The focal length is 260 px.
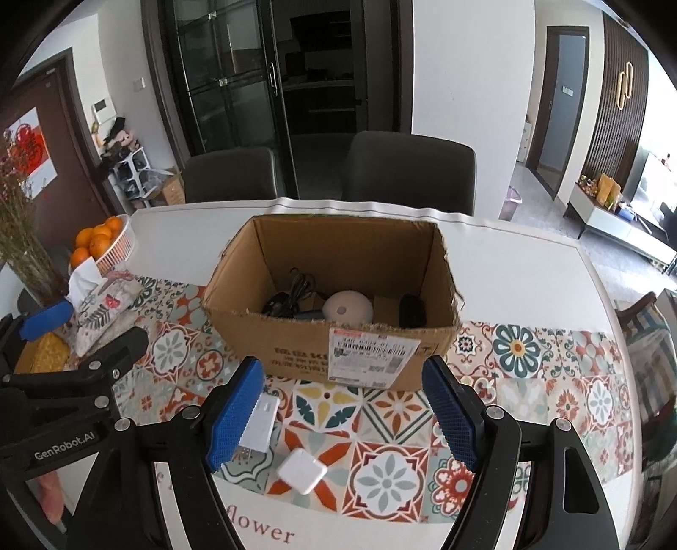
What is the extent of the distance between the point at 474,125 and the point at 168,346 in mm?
1496

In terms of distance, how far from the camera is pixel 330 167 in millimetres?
2380

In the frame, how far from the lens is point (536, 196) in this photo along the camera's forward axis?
2.079m

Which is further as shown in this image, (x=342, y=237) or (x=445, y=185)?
(x=445, y=185)

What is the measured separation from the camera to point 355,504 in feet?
0.744

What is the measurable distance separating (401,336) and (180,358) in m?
0.357

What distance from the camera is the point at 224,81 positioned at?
1.096 metres

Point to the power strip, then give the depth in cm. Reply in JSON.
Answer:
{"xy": [263, 425], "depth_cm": 28.1}

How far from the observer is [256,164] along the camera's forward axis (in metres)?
0.641

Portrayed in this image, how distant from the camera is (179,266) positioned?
1.652ft

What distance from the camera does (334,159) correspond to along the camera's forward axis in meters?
2.505

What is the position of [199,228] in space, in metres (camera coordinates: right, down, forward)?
(-0.372, -0.164, 0.592)

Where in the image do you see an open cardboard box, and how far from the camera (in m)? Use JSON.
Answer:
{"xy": [296, 347], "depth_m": 0.245}

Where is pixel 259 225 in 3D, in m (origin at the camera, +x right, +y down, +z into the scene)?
(-0.110, -0.087, 0.326)

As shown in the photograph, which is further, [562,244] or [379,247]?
[562,244]

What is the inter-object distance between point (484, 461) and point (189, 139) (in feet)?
6.938

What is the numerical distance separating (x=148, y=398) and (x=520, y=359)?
0.593m

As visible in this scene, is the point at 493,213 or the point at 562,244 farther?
the point at 493,213

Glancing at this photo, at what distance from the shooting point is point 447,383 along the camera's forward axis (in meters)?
0.091
